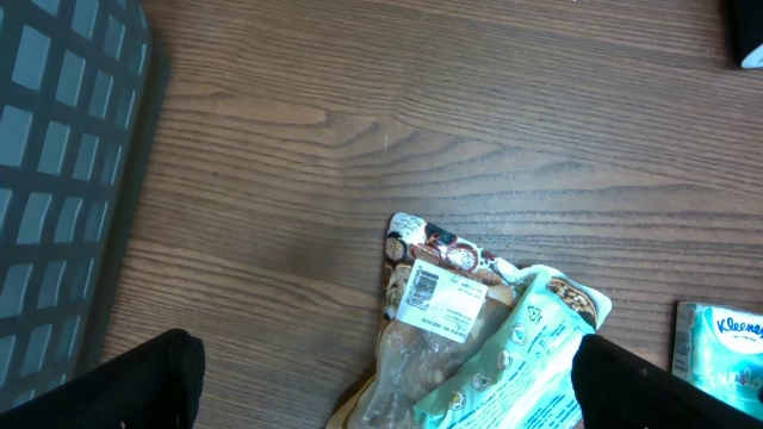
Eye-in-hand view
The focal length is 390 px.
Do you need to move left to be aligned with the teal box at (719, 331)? No
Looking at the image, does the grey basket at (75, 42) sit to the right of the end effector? No
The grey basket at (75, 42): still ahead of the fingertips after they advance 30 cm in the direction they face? No
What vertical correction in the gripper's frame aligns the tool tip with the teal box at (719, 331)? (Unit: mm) The up/down move of the end effector in its own frame that lines it up with the teal box at (719, 331) is 102 mm down.
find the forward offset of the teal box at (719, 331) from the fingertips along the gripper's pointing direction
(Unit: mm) Around 117 mm to go.
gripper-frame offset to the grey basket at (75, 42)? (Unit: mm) Move the gripper 152 mm left, 66 mm up and 136 mm forward.
